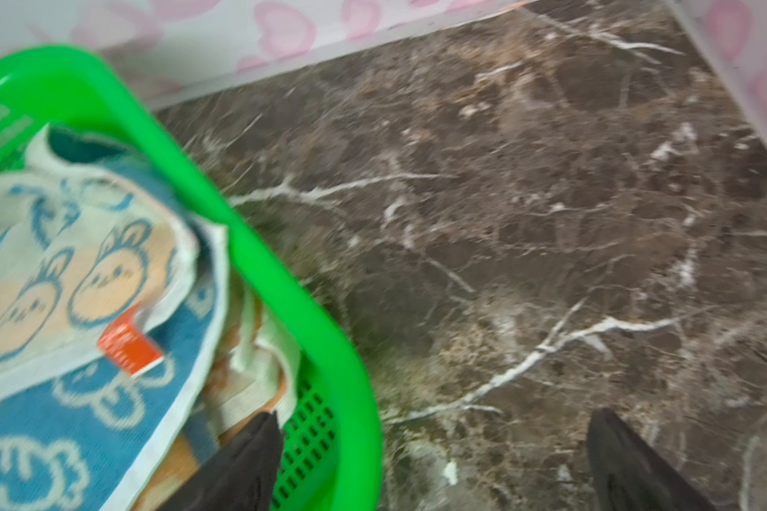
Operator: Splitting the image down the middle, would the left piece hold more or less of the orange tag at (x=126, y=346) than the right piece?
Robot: More.
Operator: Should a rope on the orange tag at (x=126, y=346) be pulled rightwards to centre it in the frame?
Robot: Yes.
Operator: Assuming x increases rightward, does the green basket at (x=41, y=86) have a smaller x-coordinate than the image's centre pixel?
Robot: Yes.
